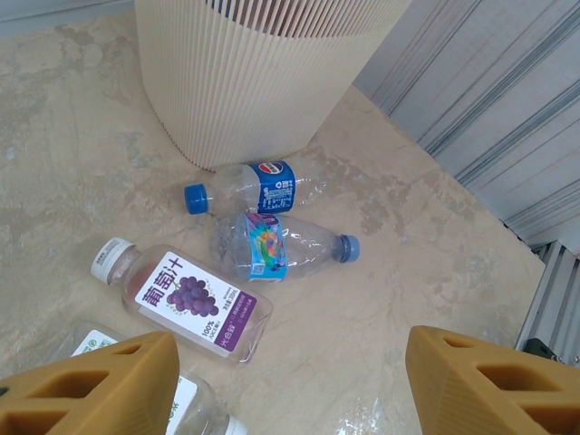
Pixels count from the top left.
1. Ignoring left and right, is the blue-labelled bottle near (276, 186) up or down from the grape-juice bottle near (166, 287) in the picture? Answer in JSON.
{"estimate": "up"}
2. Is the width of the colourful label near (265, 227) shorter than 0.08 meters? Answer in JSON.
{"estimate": true}
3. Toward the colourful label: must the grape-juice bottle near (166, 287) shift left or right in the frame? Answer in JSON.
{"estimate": "right"}
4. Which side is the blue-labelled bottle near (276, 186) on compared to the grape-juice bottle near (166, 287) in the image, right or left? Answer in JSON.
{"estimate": "right"}
